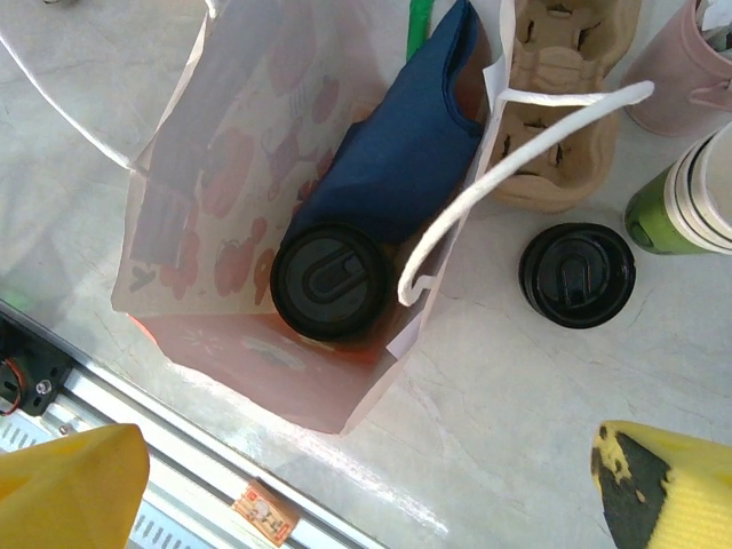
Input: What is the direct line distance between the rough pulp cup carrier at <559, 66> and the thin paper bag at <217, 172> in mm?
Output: 284 millimeters
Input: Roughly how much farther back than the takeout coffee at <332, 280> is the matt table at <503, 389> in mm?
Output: 98 millimeters more distance.
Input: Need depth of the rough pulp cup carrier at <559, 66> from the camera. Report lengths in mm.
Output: Somewhere near 356 millimeters.
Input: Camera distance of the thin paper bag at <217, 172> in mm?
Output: Approximately 249 millimeters.
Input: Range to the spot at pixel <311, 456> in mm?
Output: Somewhere near 435 millimeters.
